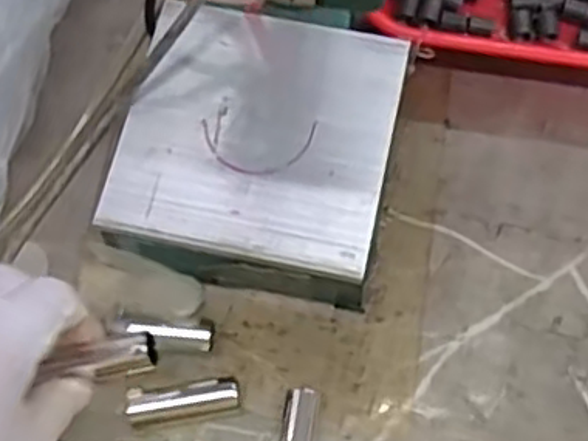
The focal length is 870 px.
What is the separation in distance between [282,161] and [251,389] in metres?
0.107

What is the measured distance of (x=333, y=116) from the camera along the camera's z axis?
39.8 centimetres

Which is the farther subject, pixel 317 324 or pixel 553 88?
pixel 553 88

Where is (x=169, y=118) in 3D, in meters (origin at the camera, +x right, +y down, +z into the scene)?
(-0.057, -0.047, 0.397)

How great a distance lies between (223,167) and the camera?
389 millimetres

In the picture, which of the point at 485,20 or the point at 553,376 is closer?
the point at 553,376

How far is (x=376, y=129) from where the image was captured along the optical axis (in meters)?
0.394

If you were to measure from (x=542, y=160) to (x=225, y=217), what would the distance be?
17.1cm

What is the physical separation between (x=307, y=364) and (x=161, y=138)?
0.125 meters

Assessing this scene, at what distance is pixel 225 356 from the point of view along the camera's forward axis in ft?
1.351

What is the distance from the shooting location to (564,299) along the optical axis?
1.372ft

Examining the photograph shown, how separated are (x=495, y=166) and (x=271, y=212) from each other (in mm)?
130

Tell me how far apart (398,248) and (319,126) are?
7.6 centimetres

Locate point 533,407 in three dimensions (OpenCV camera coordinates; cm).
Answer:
(11.0, 8.6, 40.1)

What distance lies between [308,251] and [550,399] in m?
0.135

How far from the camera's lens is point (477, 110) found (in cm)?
45.8

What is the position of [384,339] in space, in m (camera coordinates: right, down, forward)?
(0.043, 0.056, 0.413)

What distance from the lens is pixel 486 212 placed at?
43.4 centimetres

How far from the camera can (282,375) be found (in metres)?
0.408

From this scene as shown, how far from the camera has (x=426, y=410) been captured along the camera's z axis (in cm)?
40.0
